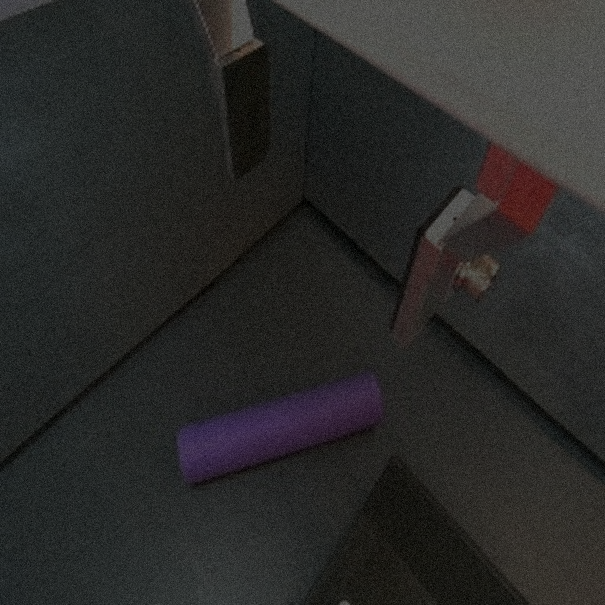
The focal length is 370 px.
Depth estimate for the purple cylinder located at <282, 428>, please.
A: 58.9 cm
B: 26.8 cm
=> B
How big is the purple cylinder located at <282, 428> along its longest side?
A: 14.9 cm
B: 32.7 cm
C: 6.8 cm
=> A
